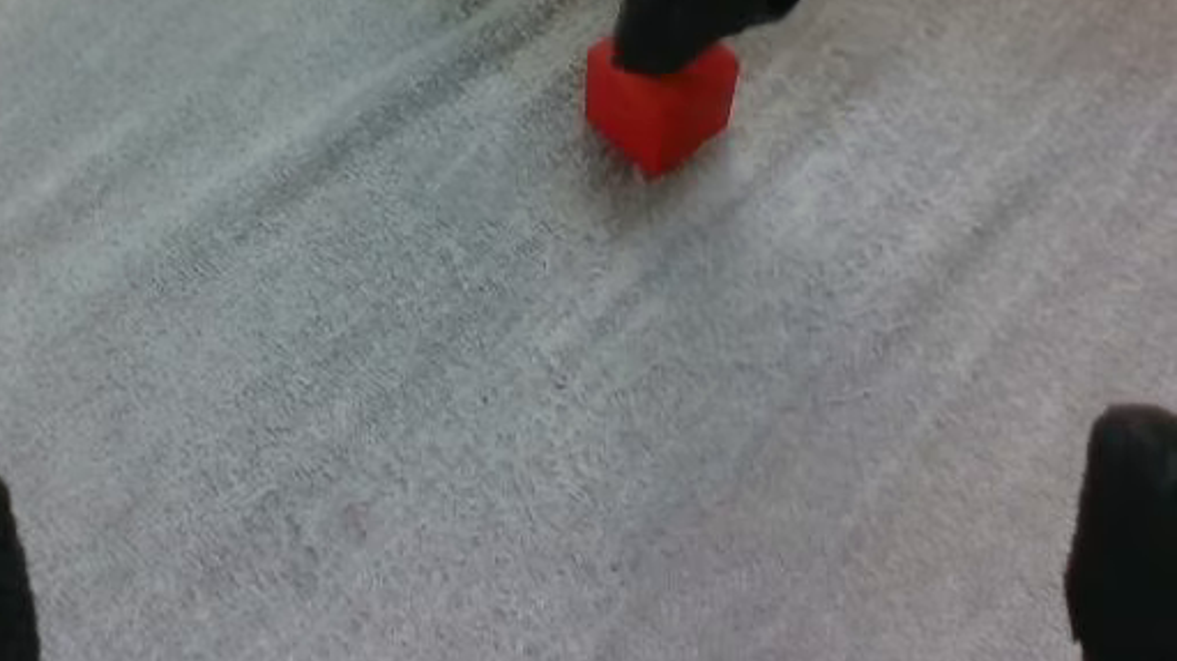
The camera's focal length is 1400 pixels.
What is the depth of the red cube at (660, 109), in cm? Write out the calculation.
Physical span: about 5.3 cm
Opposite edges: (586, 105), (731, 114)
Apparent span = sqrt((731 - 586)^2 + (114 - 105)^2) = 145 px
Depth = focal length * physical span / apparent span = 1400 * 5.3 / 145 = 51.2 cm
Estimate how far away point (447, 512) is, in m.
0.447
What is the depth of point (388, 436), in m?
0.463
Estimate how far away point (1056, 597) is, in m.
0.420
